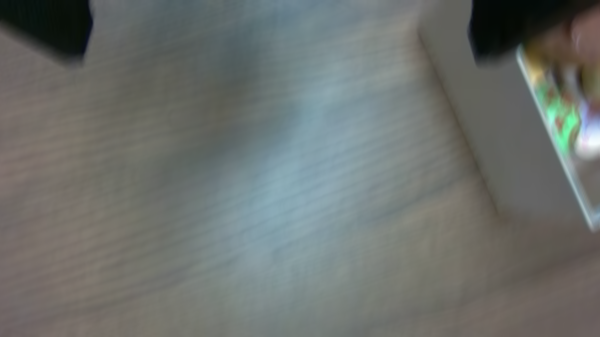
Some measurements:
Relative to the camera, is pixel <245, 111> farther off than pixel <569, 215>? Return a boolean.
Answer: True
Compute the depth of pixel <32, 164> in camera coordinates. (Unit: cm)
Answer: 32.9 cm
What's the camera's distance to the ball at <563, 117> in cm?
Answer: 30.4 cm
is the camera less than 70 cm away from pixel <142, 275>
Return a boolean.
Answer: True
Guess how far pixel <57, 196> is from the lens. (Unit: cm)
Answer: 33.1 cm
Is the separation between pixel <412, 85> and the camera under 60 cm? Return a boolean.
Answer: True
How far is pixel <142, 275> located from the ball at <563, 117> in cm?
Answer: 35.8 cm
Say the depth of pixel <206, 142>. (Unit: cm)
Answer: 34.4 cm
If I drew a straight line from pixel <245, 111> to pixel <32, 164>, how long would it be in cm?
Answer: 18.5 cm
